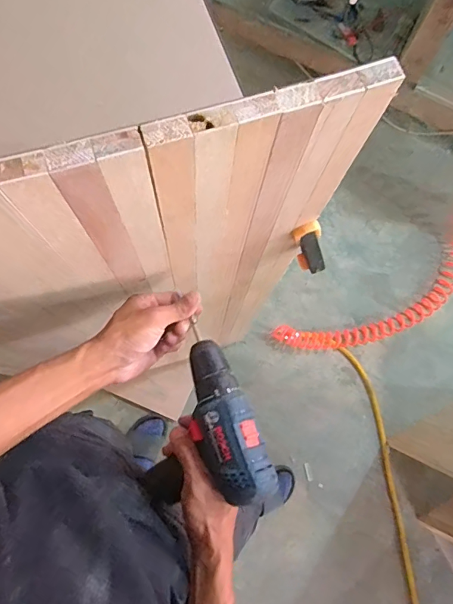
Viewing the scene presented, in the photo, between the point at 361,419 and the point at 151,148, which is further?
the point at 361,419

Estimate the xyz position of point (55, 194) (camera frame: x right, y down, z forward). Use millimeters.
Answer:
(-112, -70, 282)

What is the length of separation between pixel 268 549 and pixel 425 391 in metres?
0.67

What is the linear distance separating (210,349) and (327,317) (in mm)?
1006

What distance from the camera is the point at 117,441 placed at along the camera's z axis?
0.73m

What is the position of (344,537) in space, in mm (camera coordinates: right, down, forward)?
(343, 684, 1250)

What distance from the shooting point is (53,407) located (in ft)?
1.32

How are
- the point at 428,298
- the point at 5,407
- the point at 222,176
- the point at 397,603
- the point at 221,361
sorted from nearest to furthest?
the point at 222,176 → the point at 5,407 → the point at 221,361 → the point at 397,603 → the point at 428,298

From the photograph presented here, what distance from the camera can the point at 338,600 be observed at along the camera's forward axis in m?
1.21

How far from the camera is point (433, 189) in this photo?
62.84 inches

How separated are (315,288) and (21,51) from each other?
94.5cm

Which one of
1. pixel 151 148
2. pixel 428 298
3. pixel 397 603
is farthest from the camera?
pixel 428 298

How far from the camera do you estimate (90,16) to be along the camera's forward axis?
26.93 inches

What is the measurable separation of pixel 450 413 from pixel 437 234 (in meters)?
0.56

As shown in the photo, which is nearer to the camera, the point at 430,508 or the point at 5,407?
the point at 5,407

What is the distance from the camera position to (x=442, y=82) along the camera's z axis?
4.548ft

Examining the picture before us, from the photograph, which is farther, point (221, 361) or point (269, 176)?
point (221, 361)

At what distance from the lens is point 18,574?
30.8 centimetres

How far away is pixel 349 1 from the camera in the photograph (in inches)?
55.71

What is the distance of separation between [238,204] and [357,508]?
1.17 meters

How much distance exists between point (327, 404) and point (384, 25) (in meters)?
1.25

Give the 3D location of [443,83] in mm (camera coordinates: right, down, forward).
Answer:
(700, -706, 1388)

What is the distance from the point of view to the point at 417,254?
1407 mm
